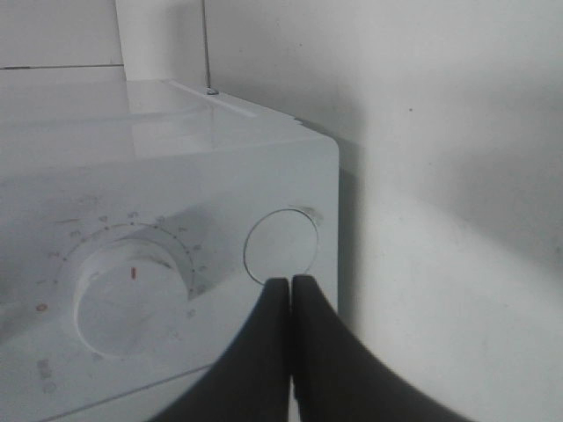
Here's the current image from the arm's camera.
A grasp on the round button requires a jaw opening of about 34 mm.
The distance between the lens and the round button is 189 mm.
